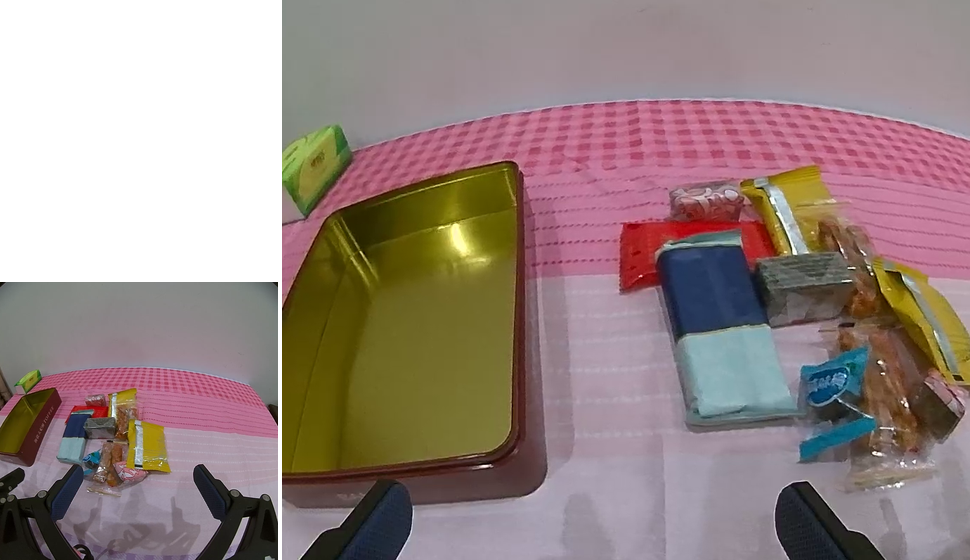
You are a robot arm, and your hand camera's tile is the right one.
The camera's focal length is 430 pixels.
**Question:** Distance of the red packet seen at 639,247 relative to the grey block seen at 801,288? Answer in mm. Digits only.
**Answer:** 110

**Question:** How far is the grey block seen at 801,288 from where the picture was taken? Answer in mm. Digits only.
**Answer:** 227

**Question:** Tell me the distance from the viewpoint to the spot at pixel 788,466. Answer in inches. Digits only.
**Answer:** 7.4

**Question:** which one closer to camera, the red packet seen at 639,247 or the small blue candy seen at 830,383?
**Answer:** small blue candy

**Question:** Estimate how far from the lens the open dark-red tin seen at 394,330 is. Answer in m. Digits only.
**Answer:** 0.267

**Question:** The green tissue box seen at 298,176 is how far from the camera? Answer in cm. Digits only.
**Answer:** 38.1

